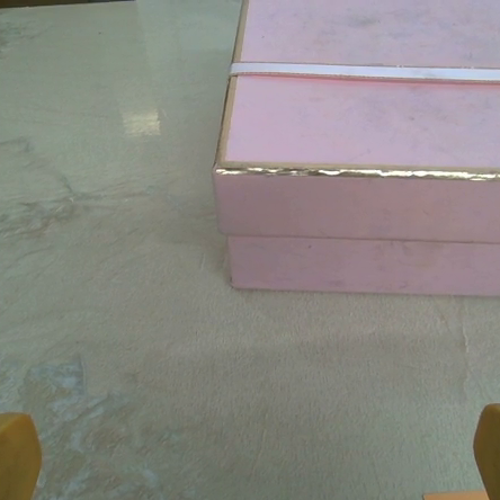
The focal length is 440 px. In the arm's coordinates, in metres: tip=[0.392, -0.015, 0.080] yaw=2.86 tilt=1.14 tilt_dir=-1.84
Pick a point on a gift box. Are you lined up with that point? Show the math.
Gift box: pixel (414, 145)
Going straight down, the gripper lands at: (256, 495)
Gap right in the picture ≈ 0.054 m
Gap up in the picture ≈ 0.092 m
Picture right, in the arm's axes = (cos(yaw), sin(yaw)) = (cos(2.86), sin(2.86)) = (-0.961, 0.278)
Picture up, in the arm's axes = (-sin(yaw), cos(yaw)) = (-0.278, -0.961)
Move = gap right × picture right + gap up × picture up = 0.054 × (-0.961, 0.278) + 0.092 × (-0.278, -0.961) = (-0.077, -0.073) m
Target = tip + move = (0.392, -0.015) + (-0.077, -0.073) = (0.315, -0.088) m
Length of the move = √((-0.077)² + (-0.073)²) = 0.106 m
Lined up (within 0.02 m)? 0.106 ≥ 0.02, so no
